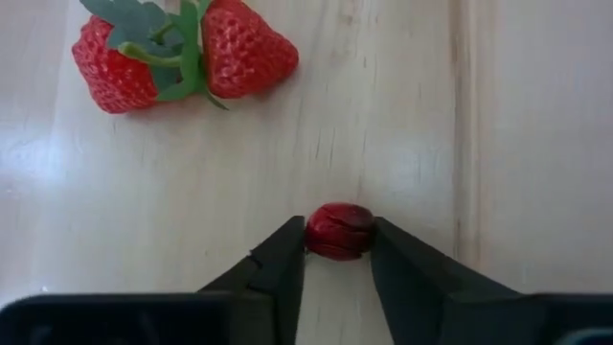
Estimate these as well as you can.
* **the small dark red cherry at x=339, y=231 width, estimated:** 2.1 cm
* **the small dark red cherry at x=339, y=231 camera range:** 9.5 cm
